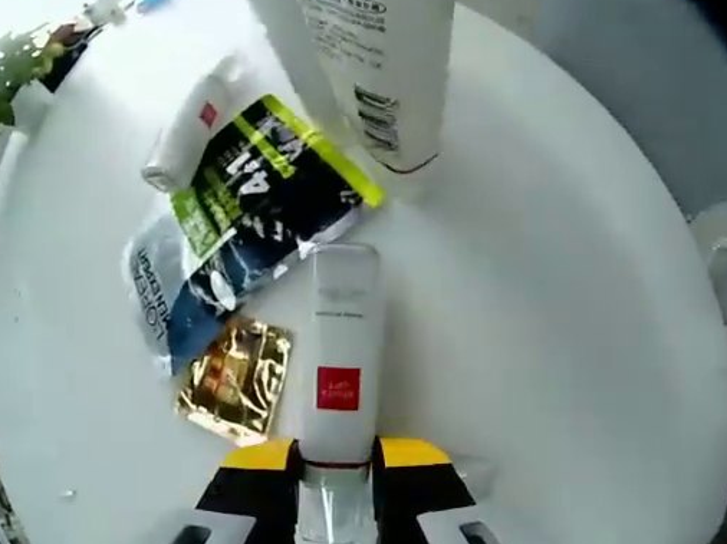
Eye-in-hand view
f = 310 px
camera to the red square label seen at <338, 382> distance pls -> I'd say 10.5 cm.
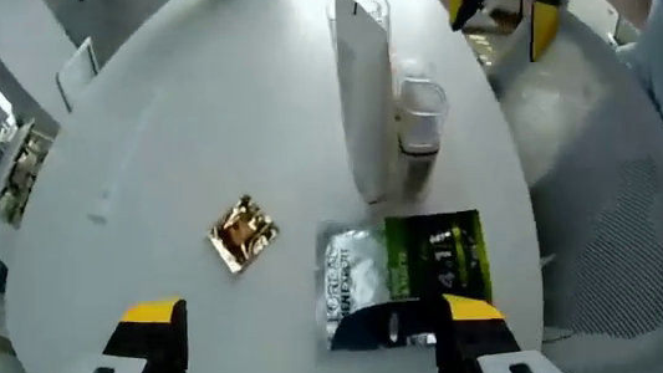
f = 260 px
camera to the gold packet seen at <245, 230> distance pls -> I'd say 26.2 cm.
